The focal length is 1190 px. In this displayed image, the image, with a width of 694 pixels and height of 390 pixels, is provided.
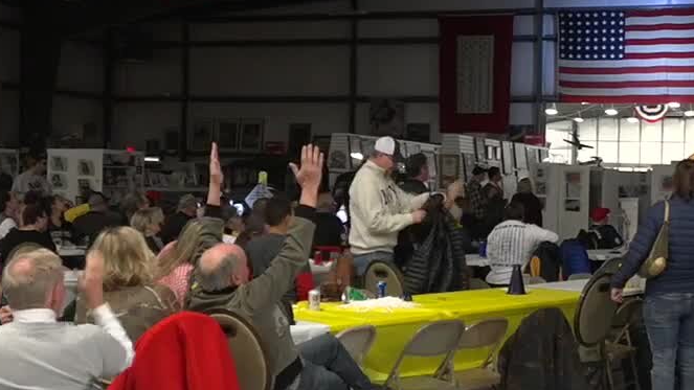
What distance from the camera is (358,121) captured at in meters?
21.1

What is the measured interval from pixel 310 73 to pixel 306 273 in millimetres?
15394

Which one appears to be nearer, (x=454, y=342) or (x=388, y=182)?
(x=454, y=342)

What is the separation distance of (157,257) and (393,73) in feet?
51.2

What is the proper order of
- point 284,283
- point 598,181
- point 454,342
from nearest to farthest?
point 284,283
point 454,342
point 598,181

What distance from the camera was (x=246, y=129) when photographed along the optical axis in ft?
71.8

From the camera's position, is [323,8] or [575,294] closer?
[575,294]

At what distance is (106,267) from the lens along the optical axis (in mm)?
4413

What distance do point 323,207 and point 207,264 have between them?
498 centimetres

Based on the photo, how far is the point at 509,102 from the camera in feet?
65.3

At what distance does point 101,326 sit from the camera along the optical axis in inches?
148

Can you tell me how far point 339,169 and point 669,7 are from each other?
7968 mm

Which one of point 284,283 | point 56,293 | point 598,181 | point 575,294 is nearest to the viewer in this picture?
point 56,293

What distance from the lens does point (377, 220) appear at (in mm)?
6921

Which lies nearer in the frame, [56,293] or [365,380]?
[56,293]

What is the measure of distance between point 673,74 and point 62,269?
53.5ft

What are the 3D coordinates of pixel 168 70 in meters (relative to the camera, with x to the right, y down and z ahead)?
(-3.29, -2.31, 22.60)

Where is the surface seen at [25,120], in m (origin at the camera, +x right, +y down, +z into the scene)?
(-5.33, -1.24, 20.59)

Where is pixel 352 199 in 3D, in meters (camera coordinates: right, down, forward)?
(0.03, 0.02, 6.98)

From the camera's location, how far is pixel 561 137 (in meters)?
21.9

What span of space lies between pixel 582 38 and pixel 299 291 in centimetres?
1352

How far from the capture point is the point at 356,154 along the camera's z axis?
43.5 ft

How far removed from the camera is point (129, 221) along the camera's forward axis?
7.93m
